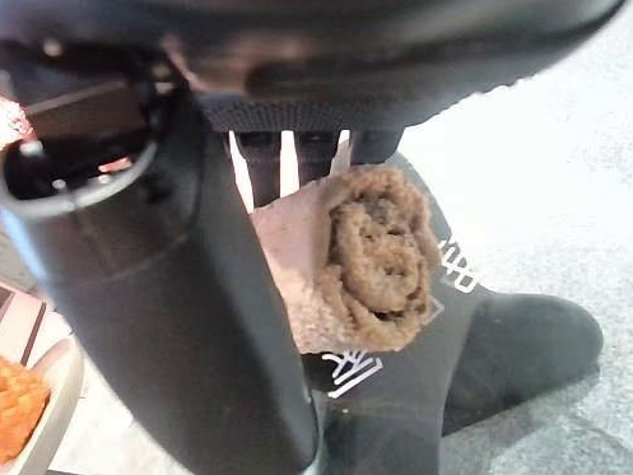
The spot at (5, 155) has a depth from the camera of 0.06 m.
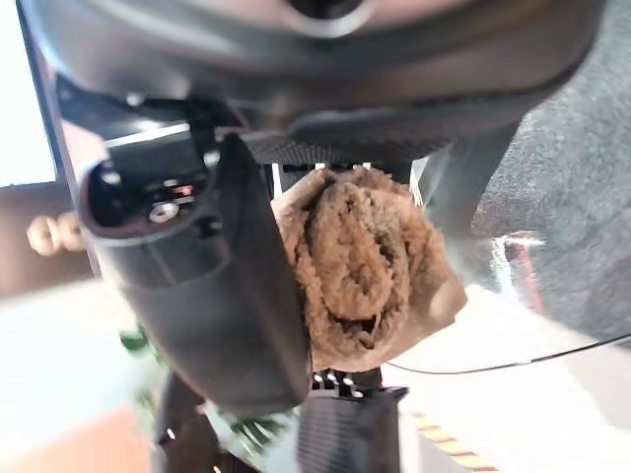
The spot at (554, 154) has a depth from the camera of 0.56 m.
